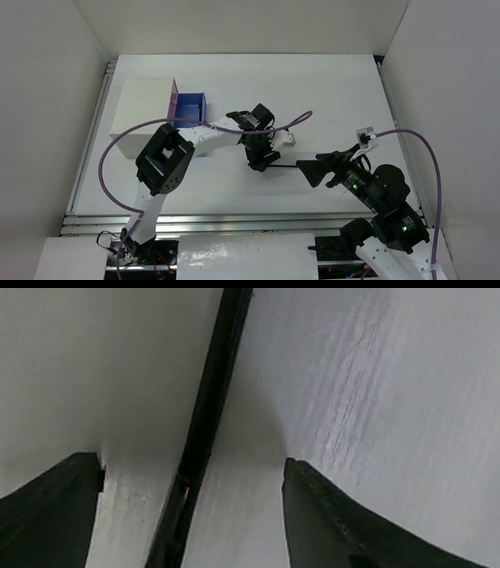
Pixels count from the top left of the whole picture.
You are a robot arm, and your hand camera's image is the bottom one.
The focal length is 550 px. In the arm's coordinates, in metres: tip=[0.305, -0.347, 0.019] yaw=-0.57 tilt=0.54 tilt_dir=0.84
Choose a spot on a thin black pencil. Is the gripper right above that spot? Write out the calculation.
Thin black pencil: pixel (230, 333)
Where the gripper would land: (185, 463)
Gap right in the image ≈ 0.011 m
Gap up in the image ≈ 0.037 m
Image right, in the arm's axes = (cos(yaw), sin(yaw)) = (cos(-0.57), sin(-0.57)) = (0.842, -0.540)
Image up, in the arm's axes = (-sin(yaw), cos(yaw)) = (0.540, 0.842)
Move = gap right · image right + gap up · image up = 0.011 · (0.842, -0.540) + 0.037 · (0.540, 0.842) = (0.029, 0.025) m
New position = tip + move = (0.305, -0.347) + (0.029, 0.025) = (0.334, -0.322) m
Length of the move = √(0.029² + 0.025²) = 0.038 m
Lined up (within 0.02 m)? 0.038 ≥ 0.02, so no
